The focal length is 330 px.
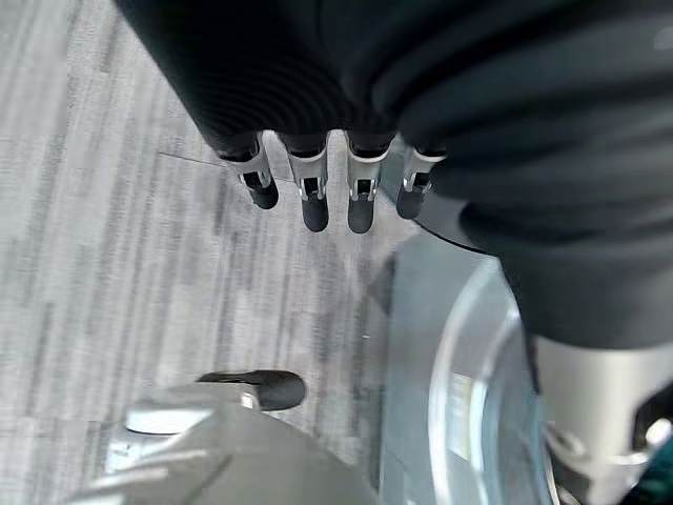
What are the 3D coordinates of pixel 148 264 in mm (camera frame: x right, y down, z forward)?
(-313, -12, 531)

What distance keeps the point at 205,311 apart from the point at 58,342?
20.8cm

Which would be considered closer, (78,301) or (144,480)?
(144,480)

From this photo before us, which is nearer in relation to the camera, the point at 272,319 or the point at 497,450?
the point at 497,450

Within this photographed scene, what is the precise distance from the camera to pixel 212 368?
54.5 cm

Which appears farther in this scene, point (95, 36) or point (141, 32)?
point (95, 36)

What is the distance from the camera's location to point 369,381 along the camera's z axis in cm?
60.2

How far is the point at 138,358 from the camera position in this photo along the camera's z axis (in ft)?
1.701

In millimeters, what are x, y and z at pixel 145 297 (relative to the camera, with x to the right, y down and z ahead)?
(-315, 40, 526)

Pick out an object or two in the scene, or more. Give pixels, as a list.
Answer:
- door glass [464, 388]

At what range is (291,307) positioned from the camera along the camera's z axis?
59.1cm

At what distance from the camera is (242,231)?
0.575 meters

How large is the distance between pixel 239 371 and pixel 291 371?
3.49 inches

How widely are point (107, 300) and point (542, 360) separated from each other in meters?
0.599

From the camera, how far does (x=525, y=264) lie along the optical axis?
0.221 ft

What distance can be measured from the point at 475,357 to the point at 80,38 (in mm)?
766

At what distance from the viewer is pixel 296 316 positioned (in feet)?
1.941

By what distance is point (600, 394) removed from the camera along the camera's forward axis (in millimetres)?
74
